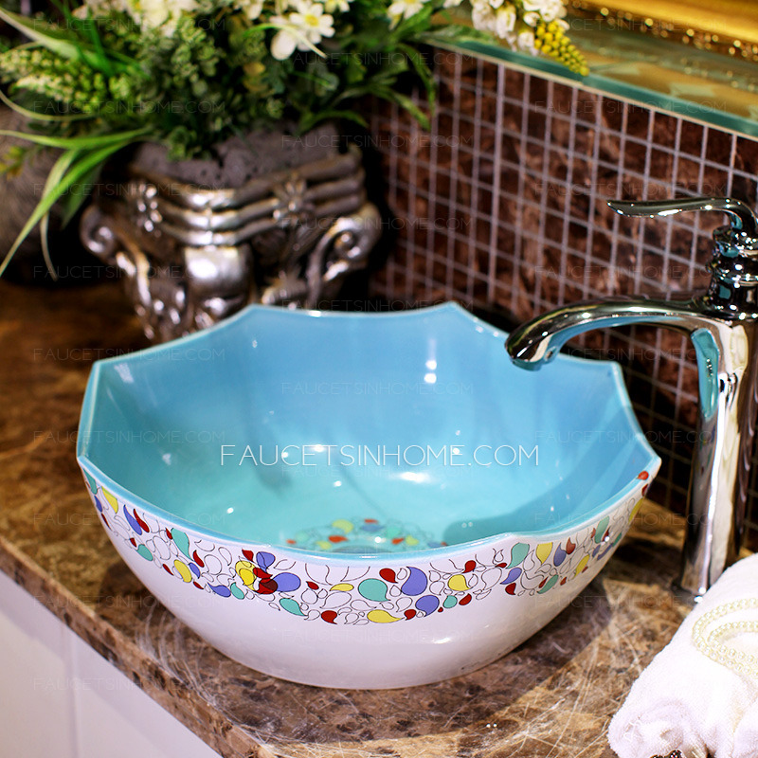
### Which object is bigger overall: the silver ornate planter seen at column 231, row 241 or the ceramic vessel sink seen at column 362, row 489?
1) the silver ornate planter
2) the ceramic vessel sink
2

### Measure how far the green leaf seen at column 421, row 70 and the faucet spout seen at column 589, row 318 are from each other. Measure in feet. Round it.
1 foot

